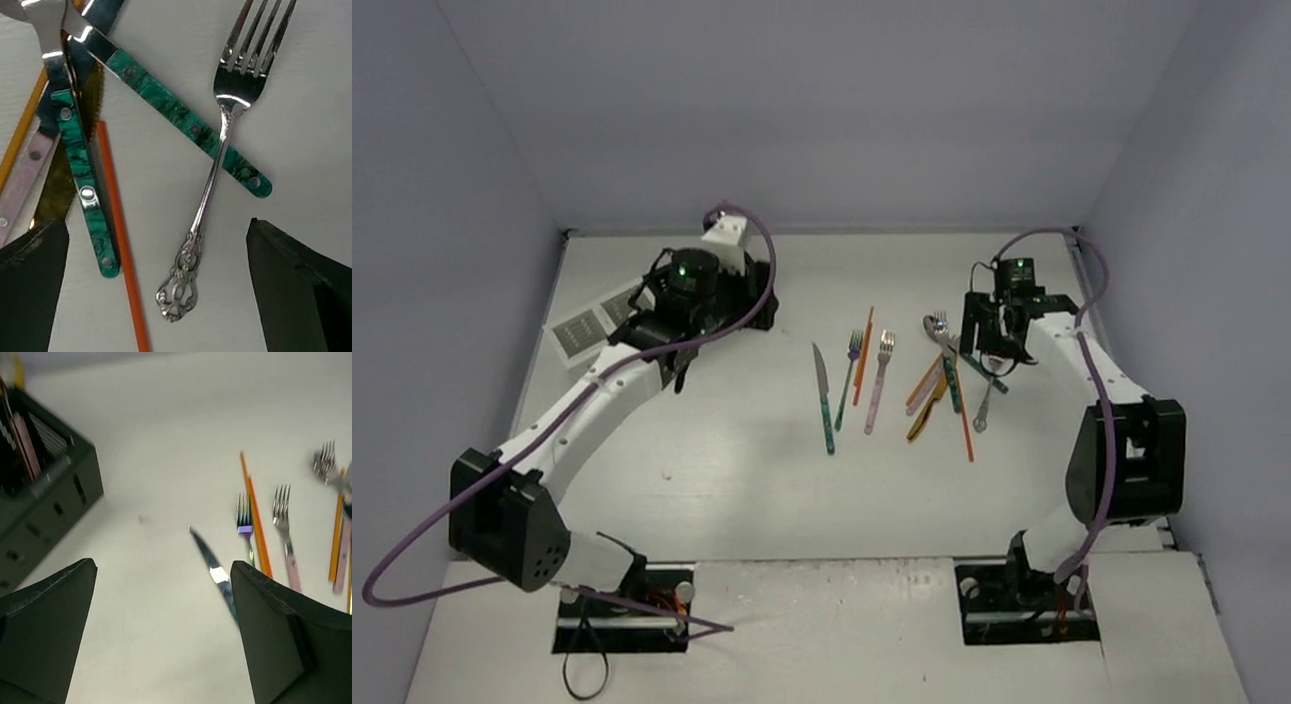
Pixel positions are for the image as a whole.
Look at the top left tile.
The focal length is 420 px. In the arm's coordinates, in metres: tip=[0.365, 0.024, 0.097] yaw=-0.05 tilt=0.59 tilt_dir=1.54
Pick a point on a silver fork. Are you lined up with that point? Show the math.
Silver fork: pixel (214, 182)
Going straight down, the gripper lands at: (158, 163)
Gap right in the picture ≈ 0.031 m
Gap up in the picture ≈ -0.009 m
Picture right, in the arm's axes = (cos(yaw), sin(yaw)) = (cos(-0.05), sin(-0.05)) = (0.999, -0.050)
Picture up, in the arm's axes = (-sin(yaw), cos(yaw)) = (0.050, 0.999)
Move = gap right × picture right + gap up × picture up = 0.031 × (0.999, -0.050) + (-0.009) × (0.050, 0.999) = (0.031, -0.011) m
Target = tip + move = (0.365, 0.024) + (0.031, -0.011) = (0.396, 0.013) m
Length of the move = √(0.031² + (-0.011)²) = 0.033 m
Lined up (within 0.02 m)? 0.033 ≥ 0.02, so no
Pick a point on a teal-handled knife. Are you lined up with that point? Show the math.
Teal-handled knife: pixel (180, 113)
Going straight down, the gripper lands at: (158, 163)
Gap right in the picture ≈ 0.012 m
Gap up in the picture ≈ 0.030 m
Picture right, in the arm's axes = (cos(yaw), sin(yaw)) = (cos(-0.05), sin(-0.05)) = (0.999, -0.050)
Picture up, in the arm's axes = (-sin(yaw), cos(yaw)) = (0.050, 0.999)
Move = gap right × picture right + gap up × picture up = 0.012 × (0.999, -0.050) + 0.030 × (0.050, 0.999) = (0.013, 0.029) m
Target = tip + move = (0.365, 0.024) + (0.013, 0.029) = (0.378, 0.053) m
Length of the move = √(0.013² + 0.029²) = 0.032 m
Lined up (within 0.02 m)? 0.032 ≥ 0.02, so no
